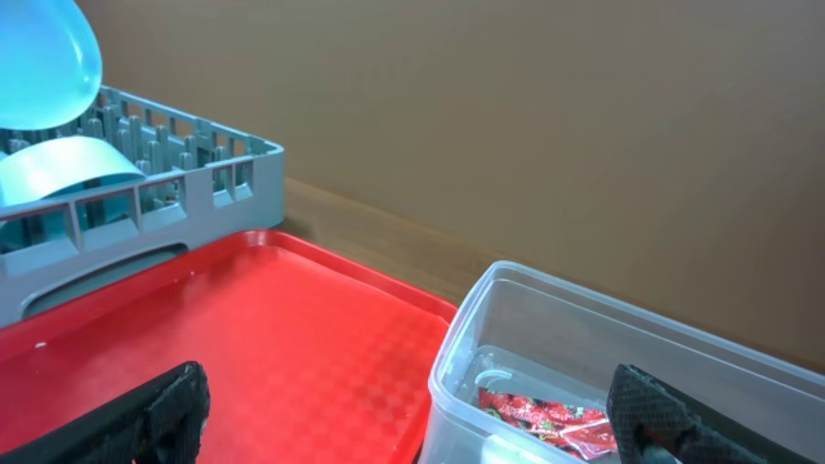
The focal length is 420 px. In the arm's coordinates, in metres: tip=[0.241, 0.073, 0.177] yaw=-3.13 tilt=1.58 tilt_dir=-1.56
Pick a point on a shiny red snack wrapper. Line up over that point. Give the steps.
Shiny red snack wrapper: pixel (569, 425)
Going straight down, the gripper lands: below the image
Gap right in the image ≈ 0.161 m
Gap up in the image ≈ 0.161 m
Image right, in the arm's axes = (cos(yaw), sin(yaw)) = (cos(-3.13), sin(-3.13)) = (-1.000, -0.012)
Image up, in the arm's axes = (-sin(yaw), cos(yaw)) = (0.012, -1.000)
Move = gap right × image right + gap up × image up = 0.161 × (-1.000, -0.012) + 0.161 × (0.012, -1.000) = (-0.159, -0.163) m
Goal = tip + move = (0.241, 0.073) + (-0.159, -0.163) = (0.082, -0.090) m
Distance to move = √((-0.159)² + (-0.163)²) = 0.228 m
Lined up before the move (within 0.02 m)? 0.228 ≥ 0.02, so no
